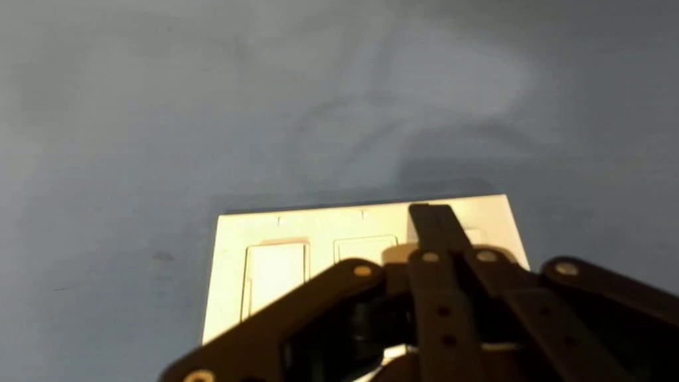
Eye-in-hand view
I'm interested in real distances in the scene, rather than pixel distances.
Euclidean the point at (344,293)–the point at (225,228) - 17.2 centimeters.
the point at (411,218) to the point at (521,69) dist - 21.3 centimeters.
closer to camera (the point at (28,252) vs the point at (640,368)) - The point at (640,368).
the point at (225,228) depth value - 27.0 centimeters.
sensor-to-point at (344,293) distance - 11.0 centimeters.
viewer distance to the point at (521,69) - 32.4 centimeters.
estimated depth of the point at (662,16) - 34.5 centimeters.
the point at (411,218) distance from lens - 15.9 centimeters.
